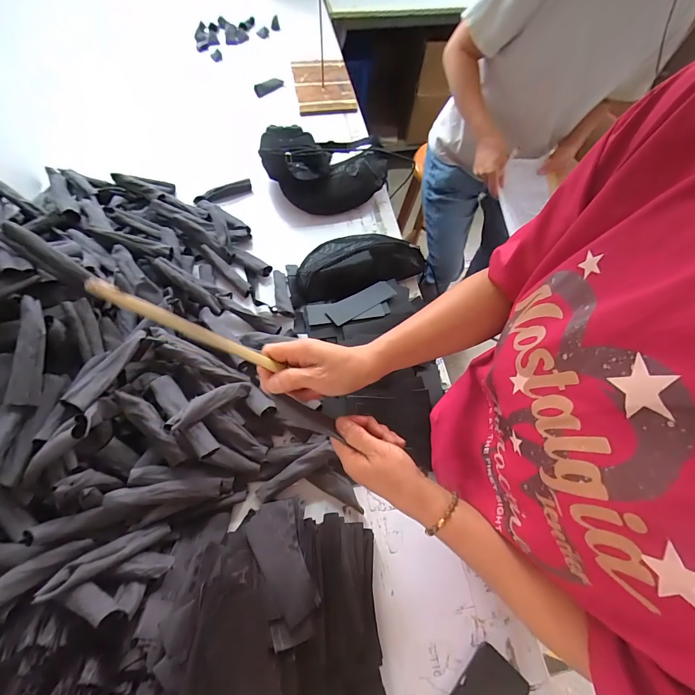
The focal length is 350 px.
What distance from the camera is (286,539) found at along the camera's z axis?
21.19 inches

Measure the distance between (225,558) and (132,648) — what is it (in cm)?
13.7

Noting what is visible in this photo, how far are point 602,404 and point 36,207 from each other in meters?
1.014

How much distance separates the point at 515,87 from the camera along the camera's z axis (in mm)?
805

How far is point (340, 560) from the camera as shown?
1.756 feet

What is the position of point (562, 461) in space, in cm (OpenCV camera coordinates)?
(15.5, 8.2, 25.4)

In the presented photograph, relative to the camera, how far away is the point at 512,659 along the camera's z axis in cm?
52.5

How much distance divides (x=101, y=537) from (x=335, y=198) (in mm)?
822

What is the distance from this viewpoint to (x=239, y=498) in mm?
585

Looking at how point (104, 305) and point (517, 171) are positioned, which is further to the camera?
point (517, 171)

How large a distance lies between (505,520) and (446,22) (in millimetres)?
1858

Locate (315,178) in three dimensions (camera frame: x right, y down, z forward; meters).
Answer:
(-0.079, -0.418, 0.869)

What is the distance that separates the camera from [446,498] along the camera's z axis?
1.203ft

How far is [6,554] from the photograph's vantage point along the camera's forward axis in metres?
0.446

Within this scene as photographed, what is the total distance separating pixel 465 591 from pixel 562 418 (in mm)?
455

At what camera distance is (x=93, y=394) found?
0.511 metres

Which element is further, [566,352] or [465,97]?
[465,97]

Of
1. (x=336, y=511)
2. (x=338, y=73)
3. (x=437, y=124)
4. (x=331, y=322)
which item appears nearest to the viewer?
(x=336, y=511)

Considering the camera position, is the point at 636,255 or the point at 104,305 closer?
the point at 636,255

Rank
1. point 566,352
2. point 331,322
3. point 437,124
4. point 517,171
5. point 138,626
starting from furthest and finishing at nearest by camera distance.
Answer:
point 437,124
point 517,171
point 331,322
point 138,626
point 566,352

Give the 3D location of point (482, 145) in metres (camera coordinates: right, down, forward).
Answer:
(0.319, -0.476, 0.831)

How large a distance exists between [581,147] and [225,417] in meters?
1.140

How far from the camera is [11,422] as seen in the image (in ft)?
1.546
